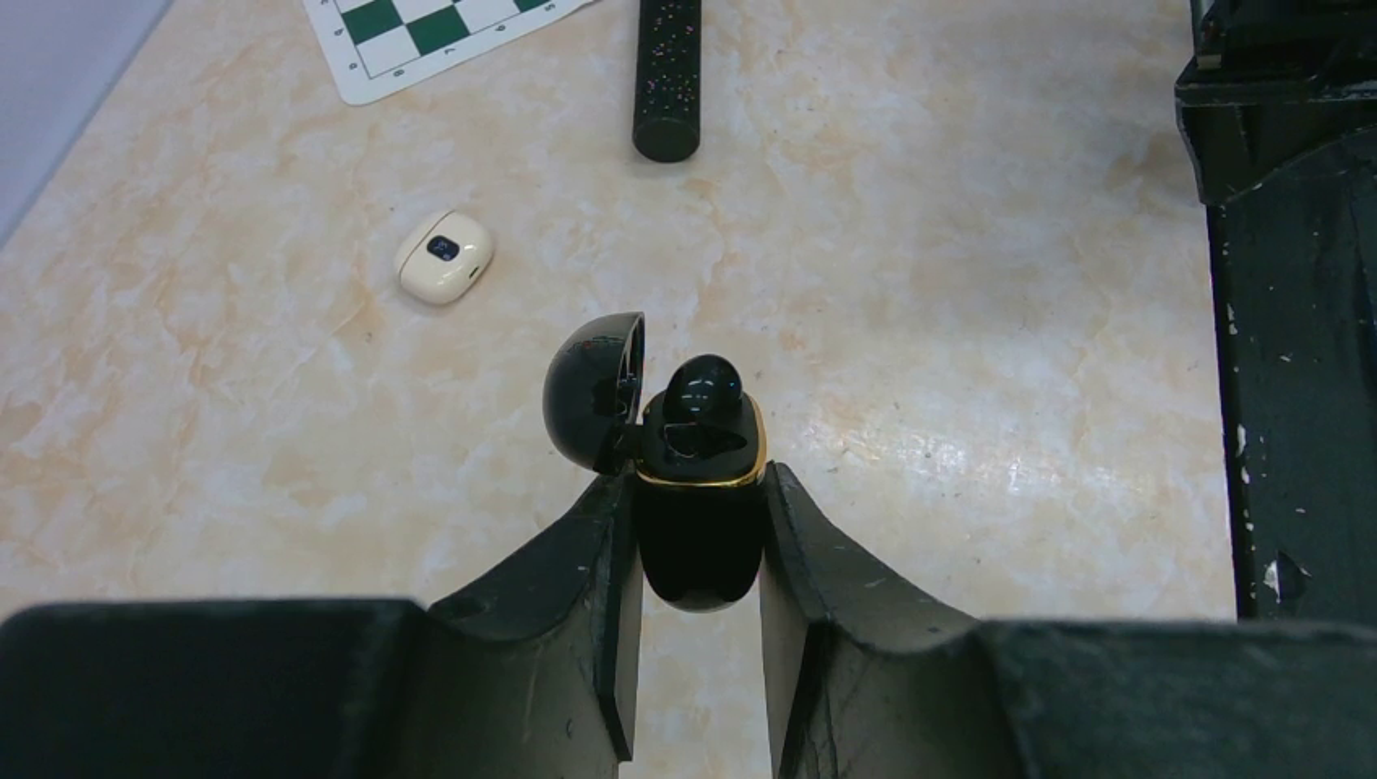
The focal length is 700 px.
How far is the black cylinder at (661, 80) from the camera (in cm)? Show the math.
Physical size: about 3.6 cm
Edge pixels: (638, 80), (699, 81)
Size in pixels = sqrt((699 - 638)^2 + (81 - 80)^2) = 61 px
Depth = focal length * physical size / size in pixels = 700 * 3.6 / 61 = 41.3 cm
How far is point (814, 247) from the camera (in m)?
0.387
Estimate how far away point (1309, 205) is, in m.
0.367
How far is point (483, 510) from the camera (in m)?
0.343
